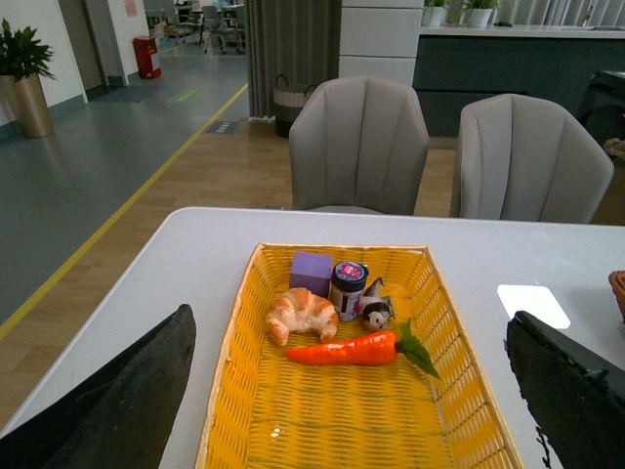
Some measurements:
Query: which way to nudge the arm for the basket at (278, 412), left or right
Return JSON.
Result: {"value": "left"}
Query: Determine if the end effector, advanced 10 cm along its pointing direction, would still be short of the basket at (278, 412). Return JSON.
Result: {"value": true}
